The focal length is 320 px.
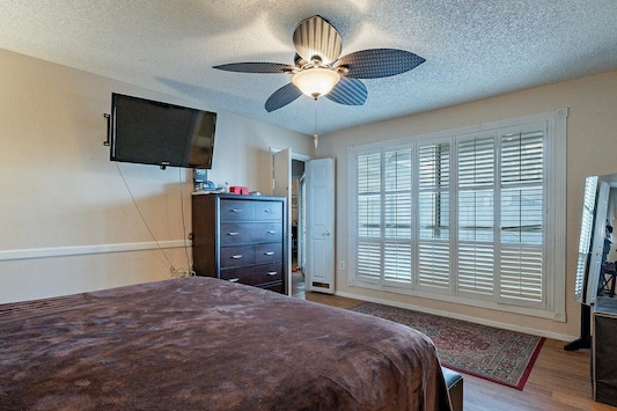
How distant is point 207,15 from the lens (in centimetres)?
207

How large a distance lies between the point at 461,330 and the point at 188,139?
3444 millimetres

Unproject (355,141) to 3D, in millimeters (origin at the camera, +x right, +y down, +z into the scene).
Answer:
(673, -913, 4788)

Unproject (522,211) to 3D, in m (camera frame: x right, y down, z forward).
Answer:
(2.21, 0.07, 3.50)

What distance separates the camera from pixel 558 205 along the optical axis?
3303 millimetres

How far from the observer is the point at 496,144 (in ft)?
12.1

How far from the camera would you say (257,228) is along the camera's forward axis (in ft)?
11.8

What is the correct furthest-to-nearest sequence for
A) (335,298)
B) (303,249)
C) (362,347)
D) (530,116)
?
(303,249) > (335,298) > (530,116) > (362,347)

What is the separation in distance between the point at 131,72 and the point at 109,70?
179 mm

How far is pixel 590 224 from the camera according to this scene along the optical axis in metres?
2.92

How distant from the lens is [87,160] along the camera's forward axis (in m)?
2.79

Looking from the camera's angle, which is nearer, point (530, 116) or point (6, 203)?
point (6, 203)

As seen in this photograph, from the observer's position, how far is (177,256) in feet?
11.1

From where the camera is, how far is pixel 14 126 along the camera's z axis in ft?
7.94

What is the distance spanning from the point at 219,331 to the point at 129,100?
7.61 feet

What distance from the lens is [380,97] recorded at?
11.7 feet

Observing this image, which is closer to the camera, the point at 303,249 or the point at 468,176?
the point at 468,176

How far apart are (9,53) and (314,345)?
124 inches

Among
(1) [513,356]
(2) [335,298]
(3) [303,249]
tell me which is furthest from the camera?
(3) [303,249]

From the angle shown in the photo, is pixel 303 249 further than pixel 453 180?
Yes

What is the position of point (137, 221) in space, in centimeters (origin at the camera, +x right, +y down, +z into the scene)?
(-170, 16, 310)

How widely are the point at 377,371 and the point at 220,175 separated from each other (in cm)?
320

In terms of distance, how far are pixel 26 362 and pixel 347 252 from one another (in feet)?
13.5
